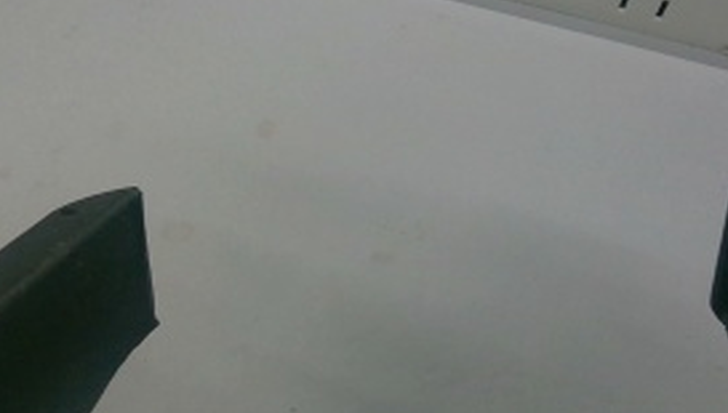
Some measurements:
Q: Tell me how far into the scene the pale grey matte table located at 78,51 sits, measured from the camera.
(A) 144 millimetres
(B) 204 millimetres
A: (B) 204 millimetres
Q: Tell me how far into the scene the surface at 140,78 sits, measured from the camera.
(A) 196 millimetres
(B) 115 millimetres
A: (A) 196 millimetres
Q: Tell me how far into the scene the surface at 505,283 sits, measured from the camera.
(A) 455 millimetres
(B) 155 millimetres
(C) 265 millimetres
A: (B) 155 millimetres
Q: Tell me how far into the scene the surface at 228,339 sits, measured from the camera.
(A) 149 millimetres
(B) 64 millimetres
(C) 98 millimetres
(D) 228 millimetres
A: (A) 149 millimetres
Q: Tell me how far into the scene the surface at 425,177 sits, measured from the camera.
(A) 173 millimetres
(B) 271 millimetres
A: (A) 173 millimetres
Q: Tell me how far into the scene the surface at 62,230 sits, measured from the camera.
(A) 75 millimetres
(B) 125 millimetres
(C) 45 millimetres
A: (A) 75 millimetres
